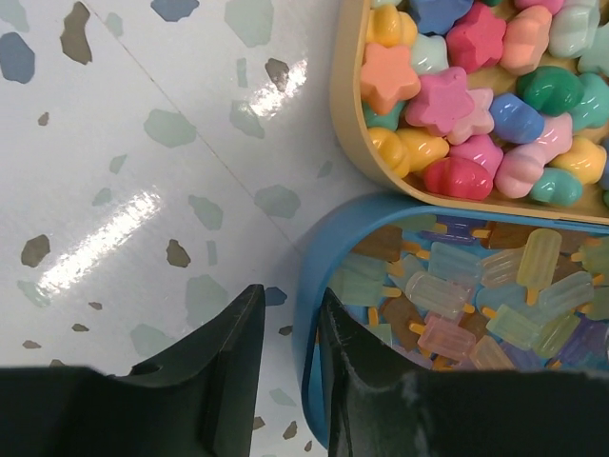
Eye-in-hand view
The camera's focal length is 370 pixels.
how far ahead along the gripper direction is the yellow tray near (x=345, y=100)
Give it in mm.
Approx. 28 millimeters.
